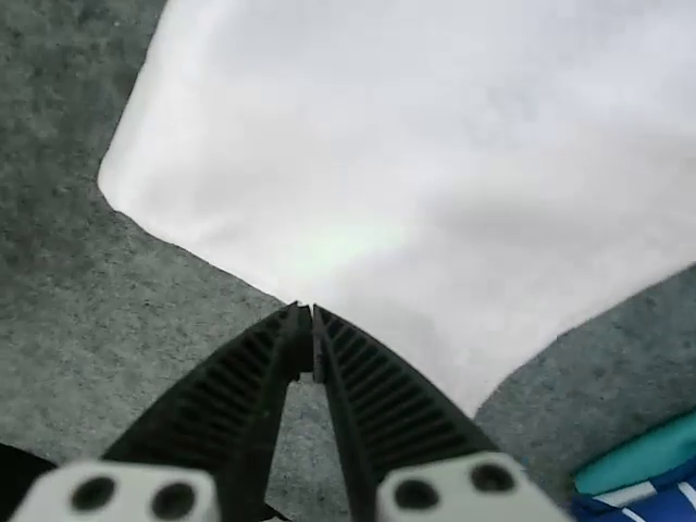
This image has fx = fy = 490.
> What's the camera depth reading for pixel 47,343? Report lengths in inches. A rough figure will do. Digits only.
9
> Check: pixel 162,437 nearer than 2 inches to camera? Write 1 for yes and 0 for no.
0
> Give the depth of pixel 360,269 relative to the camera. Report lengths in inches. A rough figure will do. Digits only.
7
